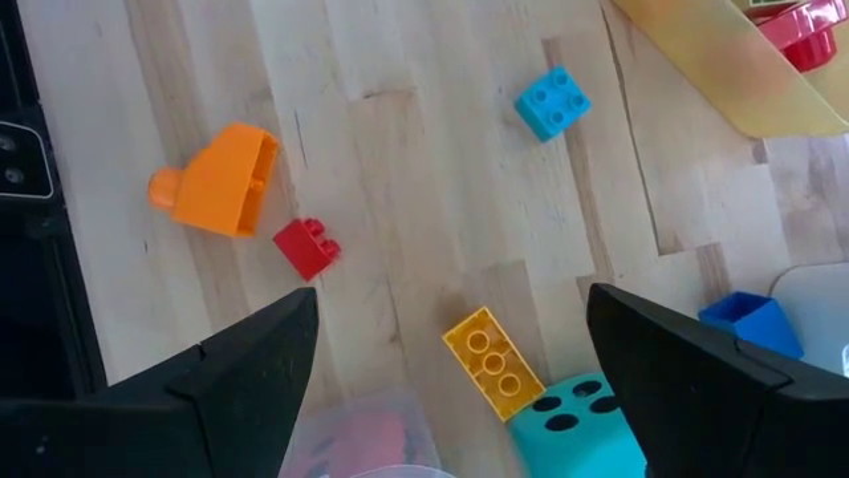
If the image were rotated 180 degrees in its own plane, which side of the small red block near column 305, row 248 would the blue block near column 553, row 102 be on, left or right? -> left
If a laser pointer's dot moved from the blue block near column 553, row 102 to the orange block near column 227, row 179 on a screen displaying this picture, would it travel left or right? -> left
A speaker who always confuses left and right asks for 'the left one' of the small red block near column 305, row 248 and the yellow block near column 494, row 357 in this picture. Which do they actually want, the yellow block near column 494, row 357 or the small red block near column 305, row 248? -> the yellow block
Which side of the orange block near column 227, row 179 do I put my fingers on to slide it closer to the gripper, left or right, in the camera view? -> left
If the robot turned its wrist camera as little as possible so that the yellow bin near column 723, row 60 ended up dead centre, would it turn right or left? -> right
